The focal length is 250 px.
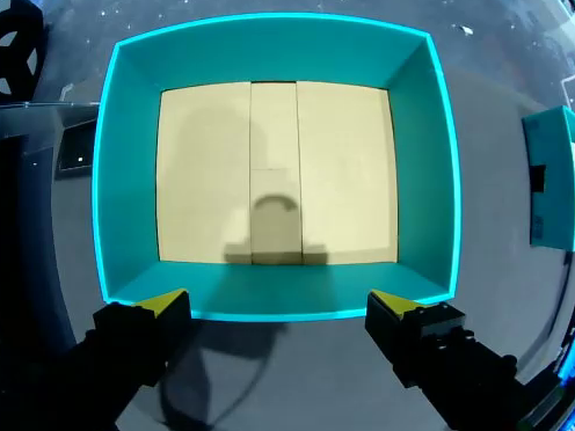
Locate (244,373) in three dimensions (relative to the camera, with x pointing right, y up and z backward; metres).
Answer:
(-0.074, -0.269, -0.350)

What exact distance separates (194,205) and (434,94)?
1.110 feet

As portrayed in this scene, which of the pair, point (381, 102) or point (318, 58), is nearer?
point (318, 58)

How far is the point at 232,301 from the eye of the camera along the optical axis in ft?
0.734

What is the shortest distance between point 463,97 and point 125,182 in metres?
0.561

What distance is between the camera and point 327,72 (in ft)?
0.972

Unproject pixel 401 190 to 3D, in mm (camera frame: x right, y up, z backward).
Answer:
(164, 35, -325)

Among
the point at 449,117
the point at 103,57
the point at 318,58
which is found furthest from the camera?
the point at 103,57

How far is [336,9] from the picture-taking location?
0.320 meters

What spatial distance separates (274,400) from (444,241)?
1.268 feet

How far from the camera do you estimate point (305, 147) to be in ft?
1.079

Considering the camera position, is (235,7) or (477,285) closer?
(235,7)

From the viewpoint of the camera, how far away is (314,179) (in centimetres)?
33.2

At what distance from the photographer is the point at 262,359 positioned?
1.145 feet

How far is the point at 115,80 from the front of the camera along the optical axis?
0.642ft

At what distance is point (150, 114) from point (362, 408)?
64.0 cm

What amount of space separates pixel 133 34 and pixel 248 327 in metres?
0.582

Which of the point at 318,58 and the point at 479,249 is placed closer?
the point at 318,58

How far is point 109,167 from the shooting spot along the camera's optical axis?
212mm

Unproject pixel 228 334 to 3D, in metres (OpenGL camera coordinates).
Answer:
(-0.091, -0.186, -0.345)

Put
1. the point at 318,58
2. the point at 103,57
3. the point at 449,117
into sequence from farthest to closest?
1. the point at 103,57
2. the point at 318,58
3. the point at 449,117

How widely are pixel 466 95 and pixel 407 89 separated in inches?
8.03

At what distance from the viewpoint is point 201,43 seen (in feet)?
0.718
